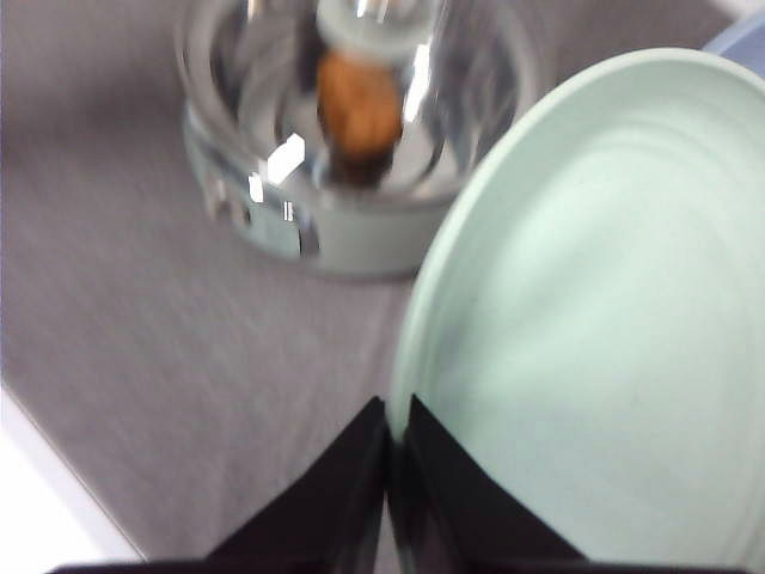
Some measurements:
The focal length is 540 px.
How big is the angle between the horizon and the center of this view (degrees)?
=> 69°
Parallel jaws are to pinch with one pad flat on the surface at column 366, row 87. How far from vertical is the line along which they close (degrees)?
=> 1°
